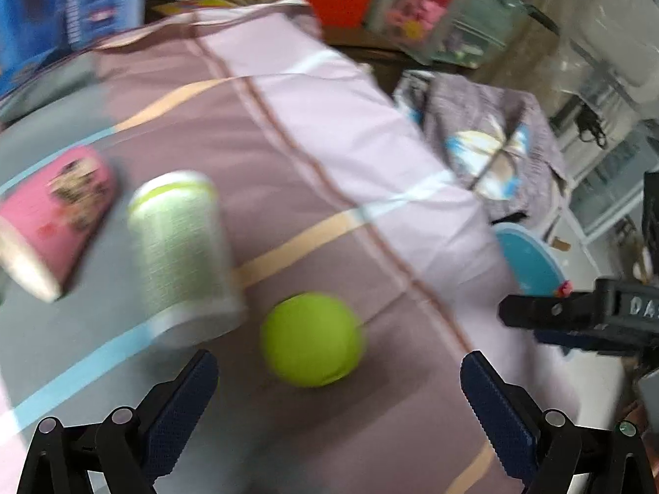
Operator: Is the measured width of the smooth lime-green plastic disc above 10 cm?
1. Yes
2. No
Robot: 2
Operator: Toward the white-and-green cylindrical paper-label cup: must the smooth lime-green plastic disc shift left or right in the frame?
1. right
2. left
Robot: 2
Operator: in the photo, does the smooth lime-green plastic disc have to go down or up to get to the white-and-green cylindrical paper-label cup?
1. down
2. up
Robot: 2
